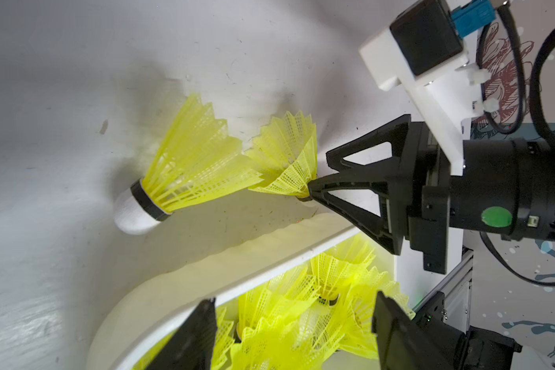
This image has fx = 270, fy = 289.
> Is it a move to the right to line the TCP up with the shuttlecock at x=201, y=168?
nope
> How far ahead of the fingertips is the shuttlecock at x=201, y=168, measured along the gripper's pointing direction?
I'd say 64 mm.
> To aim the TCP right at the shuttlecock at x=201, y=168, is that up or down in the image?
Should be up.
